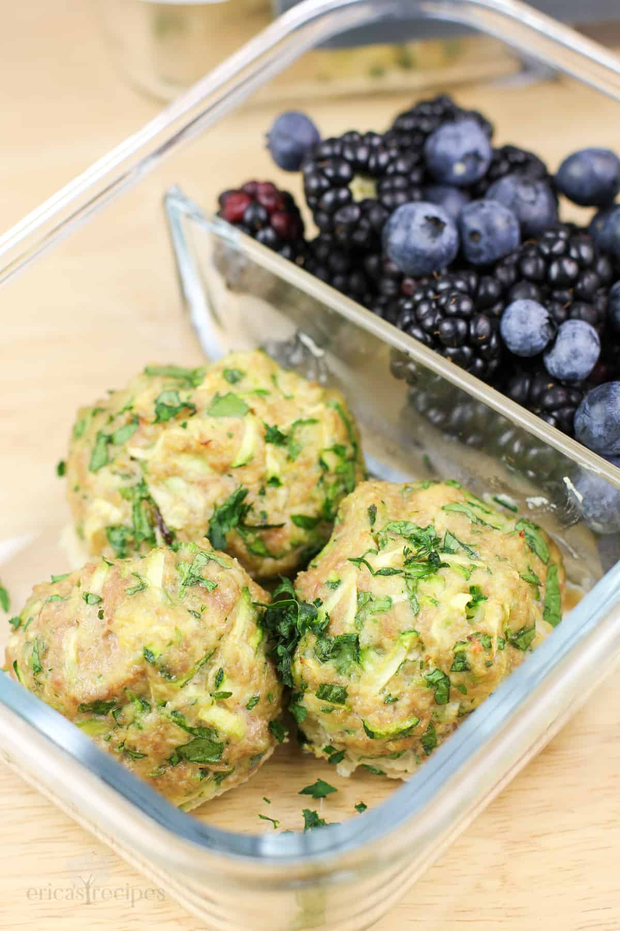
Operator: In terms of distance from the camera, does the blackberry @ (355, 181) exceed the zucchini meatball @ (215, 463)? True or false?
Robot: true
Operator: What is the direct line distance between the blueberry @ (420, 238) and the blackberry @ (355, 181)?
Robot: 0.027 meters
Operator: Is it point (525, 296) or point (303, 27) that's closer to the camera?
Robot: point (525, 296)
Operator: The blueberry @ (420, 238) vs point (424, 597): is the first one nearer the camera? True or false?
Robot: false
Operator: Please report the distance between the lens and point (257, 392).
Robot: 0.272 meters
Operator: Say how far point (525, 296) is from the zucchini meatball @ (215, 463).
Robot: 0.067 meters
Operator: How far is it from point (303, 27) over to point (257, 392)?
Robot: 0.098 meters
